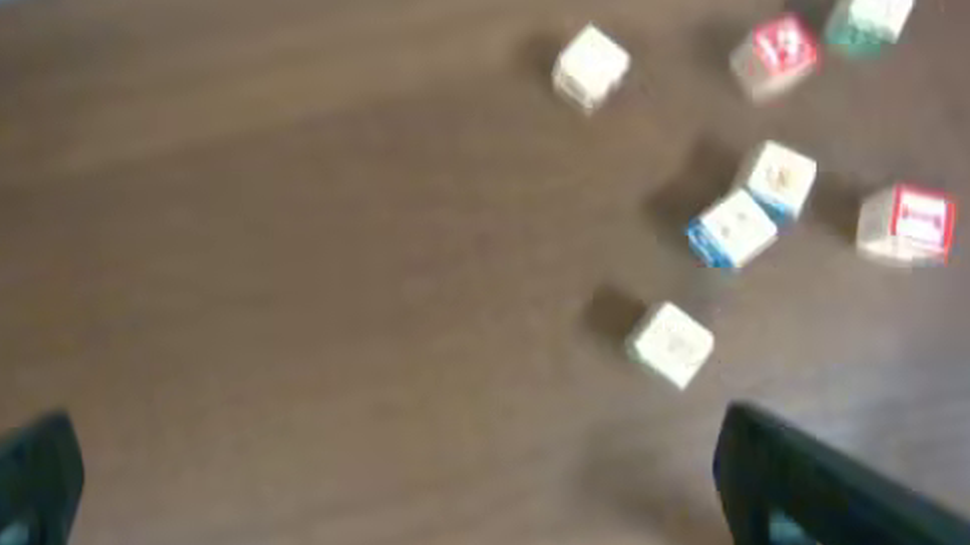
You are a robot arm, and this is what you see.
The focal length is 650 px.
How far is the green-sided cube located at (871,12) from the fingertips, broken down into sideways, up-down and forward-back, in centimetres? 27.3 right; 1.2 up; 31.8 forward
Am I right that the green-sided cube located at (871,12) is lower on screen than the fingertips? no
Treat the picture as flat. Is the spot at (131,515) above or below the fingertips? below
